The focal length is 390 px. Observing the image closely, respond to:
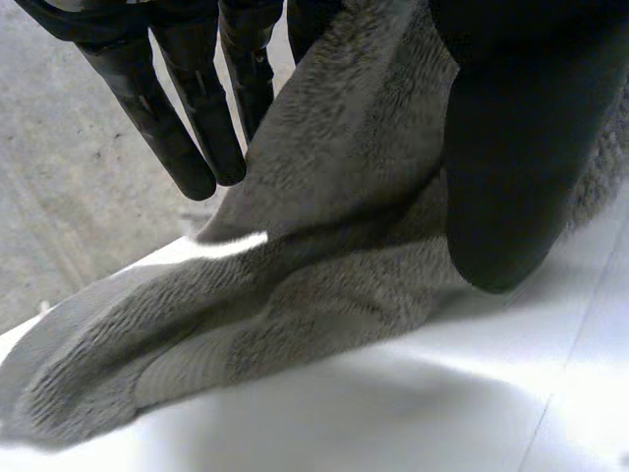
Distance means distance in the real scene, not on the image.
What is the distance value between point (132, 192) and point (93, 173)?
2.12 inches

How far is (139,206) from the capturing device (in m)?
0.560

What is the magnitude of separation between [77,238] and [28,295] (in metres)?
0.088

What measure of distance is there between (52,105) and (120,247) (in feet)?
0.656

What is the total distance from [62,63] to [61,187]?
16.1 centimetres

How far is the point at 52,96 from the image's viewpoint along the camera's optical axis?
1.609 ft

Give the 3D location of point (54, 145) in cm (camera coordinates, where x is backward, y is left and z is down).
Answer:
(-49.2, 33.6, -12.1)

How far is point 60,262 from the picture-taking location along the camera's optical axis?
1.626 feet

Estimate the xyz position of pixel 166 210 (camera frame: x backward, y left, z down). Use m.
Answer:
(-0.586, 0.226, -0.043)

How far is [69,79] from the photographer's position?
0.503 meters

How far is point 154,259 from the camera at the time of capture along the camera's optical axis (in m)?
0.530

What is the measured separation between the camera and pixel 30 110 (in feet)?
1.561

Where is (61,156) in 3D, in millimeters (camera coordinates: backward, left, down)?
(-497, 330, -107)

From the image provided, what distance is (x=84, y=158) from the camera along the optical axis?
51.3 centimetres

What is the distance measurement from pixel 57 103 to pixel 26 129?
51 millimetres

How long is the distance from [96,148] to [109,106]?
6.4cm

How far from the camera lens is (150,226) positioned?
1.872 ft

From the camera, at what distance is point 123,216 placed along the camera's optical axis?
0.545 metres
